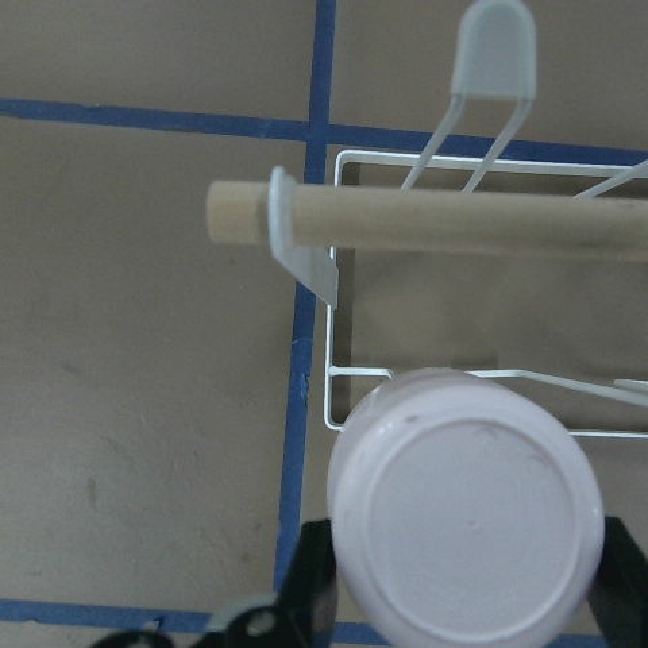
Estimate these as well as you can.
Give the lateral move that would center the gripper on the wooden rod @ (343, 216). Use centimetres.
2.6cm to the left
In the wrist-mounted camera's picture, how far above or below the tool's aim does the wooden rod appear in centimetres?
8.3cm up
